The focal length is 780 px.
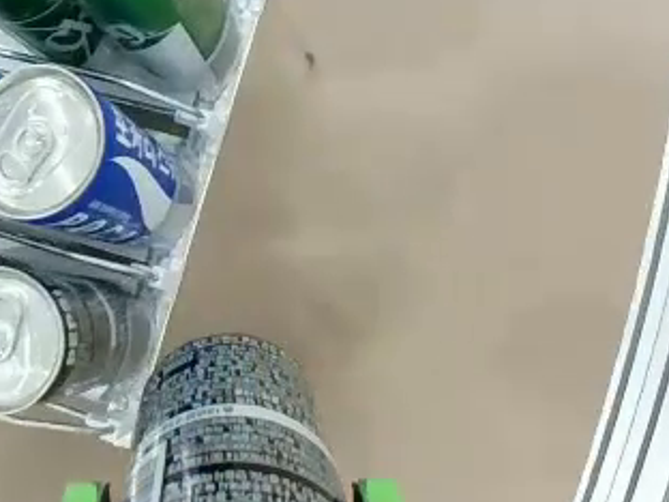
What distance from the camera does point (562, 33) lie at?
37.9cm

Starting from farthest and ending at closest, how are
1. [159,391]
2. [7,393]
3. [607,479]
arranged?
[607,479] > [7,393] > [159,391]

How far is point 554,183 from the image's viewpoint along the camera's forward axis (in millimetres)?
373

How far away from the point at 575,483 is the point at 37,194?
28.3 cm

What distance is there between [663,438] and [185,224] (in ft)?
1.171

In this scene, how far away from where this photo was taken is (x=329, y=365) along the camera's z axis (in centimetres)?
36.9

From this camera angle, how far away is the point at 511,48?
37.8cm

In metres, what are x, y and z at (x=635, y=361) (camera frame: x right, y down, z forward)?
(0.207, 0.073, 0.498)

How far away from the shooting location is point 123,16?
10.51 inches

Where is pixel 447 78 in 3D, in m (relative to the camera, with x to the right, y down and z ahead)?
(0.057, -0.086, 0.378)

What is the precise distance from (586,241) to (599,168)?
0.037m

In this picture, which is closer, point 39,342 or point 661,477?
point 39,342

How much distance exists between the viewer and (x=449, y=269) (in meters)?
0.371

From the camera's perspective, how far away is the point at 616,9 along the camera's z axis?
37.9 cm

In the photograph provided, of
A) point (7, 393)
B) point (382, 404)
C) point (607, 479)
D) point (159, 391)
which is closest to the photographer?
point (159, 391)

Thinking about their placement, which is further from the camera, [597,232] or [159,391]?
[597,232]

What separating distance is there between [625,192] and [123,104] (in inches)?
10.06

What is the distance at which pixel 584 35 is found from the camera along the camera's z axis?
0.378 meters

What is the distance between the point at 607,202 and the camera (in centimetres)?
37.1

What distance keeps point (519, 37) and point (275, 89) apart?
0.128 meters

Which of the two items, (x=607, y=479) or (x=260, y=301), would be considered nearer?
(x=260, y=301)

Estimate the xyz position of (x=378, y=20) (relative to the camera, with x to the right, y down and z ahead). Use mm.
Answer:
(24, -117, 381)

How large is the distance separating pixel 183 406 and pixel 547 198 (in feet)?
0.862
